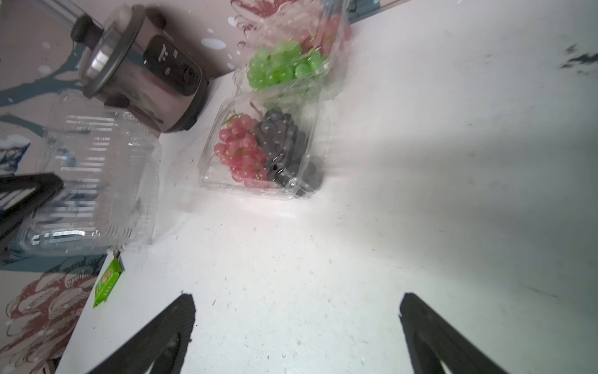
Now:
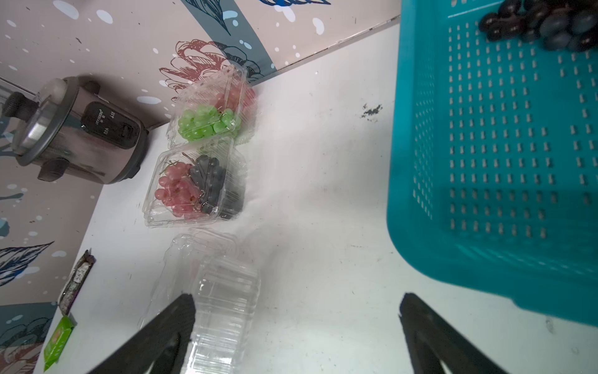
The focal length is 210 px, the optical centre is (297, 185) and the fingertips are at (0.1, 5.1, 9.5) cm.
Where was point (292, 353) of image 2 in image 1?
out of view
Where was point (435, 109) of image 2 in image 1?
out of view
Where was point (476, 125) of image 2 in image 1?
out of view
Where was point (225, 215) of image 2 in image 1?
[298, 191]
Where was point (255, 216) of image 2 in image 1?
[338, 200]
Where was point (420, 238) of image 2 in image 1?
out of view
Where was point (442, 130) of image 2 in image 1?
out of view
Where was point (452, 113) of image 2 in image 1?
out of view
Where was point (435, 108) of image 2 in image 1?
out of view
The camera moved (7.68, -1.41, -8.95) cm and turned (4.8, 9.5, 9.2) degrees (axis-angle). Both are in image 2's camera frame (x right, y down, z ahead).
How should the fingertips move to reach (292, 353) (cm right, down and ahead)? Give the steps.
Match in image 1: out of view, so can't triangulate
Depth ~ 24.1 cm
Right of the camera ~ -0.5 cm
Down from the camera ~ 18.1 cm
From the fingertips = (right, down, depth) - fingertips = (-0.5, 18.1, 24.1) - (0.1, 5.1, 9.5) = (-0.6, 13.0, 14.6) cm
If I closed now, would that point be between the fingertips? no
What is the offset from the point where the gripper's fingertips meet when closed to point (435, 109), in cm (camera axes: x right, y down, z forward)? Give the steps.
Match in image 1: out of view, so can't triangulate
Depth ~ 24.5 cm
Right of the camera ~ 16.2 cm
Down from the camera ~ -8.2 cm
From the fingertips = (right, down, depth) - fingertips = (16.2, -8.2, 24.5) - (0.1, 5.1, 9.5) = (16.1, -13.3, 15.0) cm
If I closed now, would that point be between the fingertips? no
